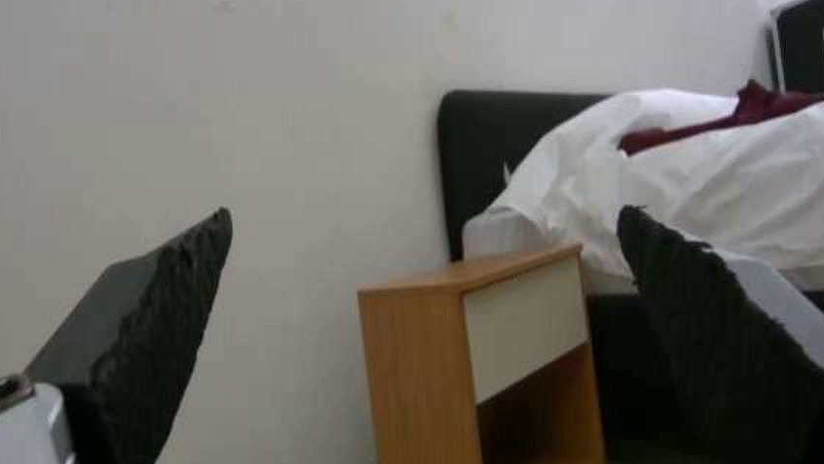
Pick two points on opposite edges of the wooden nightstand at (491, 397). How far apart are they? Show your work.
Real size ≈ 47.0 cm
Opposite edges: (373, 412), (596, 385)
Size in pixels = √((596 − 373)² + (412 − 385)²) = 225 px
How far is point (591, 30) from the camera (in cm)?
200.8
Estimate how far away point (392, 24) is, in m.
1.40
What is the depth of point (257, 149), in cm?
113.5
